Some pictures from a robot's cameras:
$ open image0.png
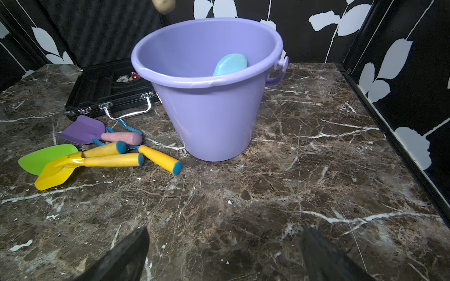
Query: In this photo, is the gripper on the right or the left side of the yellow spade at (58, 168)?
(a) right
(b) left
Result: a
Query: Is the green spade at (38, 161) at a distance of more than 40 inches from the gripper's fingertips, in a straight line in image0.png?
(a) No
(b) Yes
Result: a
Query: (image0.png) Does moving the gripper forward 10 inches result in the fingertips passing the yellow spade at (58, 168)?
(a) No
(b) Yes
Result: b
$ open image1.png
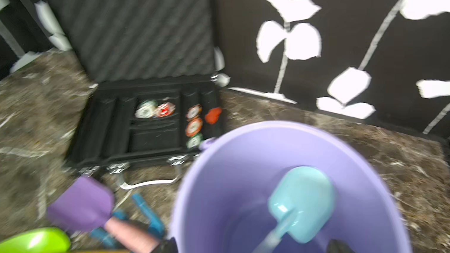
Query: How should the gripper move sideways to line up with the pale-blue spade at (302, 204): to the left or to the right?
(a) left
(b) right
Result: b
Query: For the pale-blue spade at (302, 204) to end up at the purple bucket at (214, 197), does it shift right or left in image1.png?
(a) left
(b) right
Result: a
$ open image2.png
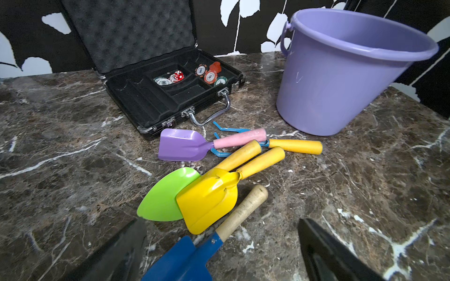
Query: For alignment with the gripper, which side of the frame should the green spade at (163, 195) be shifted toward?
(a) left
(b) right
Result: b
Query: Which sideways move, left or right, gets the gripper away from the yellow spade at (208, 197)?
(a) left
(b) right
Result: b
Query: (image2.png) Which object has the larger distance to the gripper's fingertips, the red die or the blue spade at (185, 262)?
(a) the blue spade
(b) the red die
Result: b
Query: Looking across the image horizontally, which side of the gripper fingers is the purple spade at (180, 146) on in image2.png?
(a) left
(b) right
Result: a
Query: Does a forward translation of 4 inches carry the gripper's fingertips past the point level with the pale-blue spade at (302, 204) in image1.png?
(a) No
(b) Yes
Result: a
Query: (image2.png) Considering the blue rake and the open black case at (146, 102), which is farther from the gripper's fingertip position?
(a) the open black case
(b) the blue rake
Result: a
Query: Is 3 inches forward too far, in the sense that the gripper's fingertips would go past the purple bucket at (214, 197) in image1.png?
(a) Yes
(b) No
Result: b
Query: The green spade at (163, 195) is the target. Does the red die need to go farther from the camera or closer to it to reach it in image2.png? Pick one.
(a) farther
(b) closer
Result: b
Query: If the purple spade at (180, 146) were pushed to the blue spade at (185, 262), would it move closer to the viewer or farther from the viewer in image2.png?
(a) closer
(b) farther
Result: a
